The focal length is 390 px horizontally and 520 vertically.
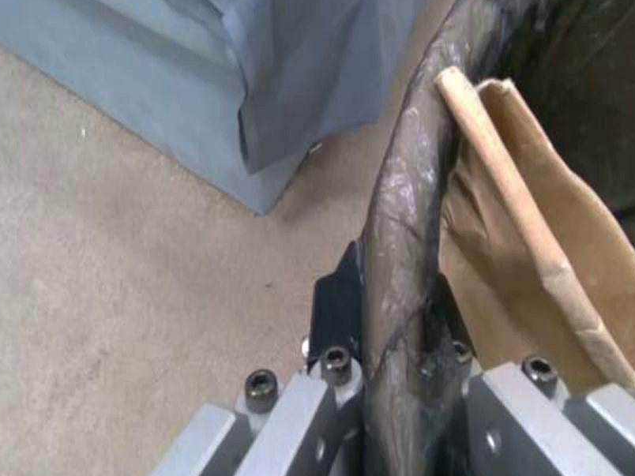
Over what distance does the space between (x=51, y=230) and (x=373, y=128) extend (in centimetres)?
40.9

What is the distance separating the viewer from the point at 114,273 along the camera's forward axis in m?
0.427

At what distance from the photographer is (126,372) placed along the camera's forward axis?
38.2 centimetres

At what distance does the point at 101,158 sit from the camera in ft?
1.621

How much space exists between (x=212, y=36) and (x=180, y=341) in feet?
0.782

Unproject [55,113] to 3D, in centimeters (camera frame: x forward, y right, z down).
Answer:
(52.0, -33.9, -12.1)

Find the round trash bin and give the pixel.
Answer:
[403,226]

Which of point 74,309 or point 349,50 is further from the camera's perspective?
point 74,309

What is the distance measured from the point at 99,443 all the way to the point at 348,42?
0.341 m

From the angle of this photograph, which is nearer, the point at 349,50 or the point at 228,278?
the point at 349,50

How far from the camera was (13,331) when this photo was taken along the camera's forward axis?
39.0cm

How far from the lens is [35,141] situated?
19.52 inches

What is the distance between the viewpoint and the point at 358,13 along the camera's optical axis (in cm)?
29.0

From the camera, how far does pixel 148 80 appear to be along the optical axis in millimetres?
400

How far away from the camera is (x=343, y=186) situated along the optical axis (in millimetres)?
502

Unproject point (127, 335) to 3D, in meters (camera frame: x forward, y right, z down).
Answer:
(0.399, -0.192, 0.074)

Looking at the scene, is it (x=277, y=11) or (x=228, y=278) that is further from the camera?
(x=228, y=278)
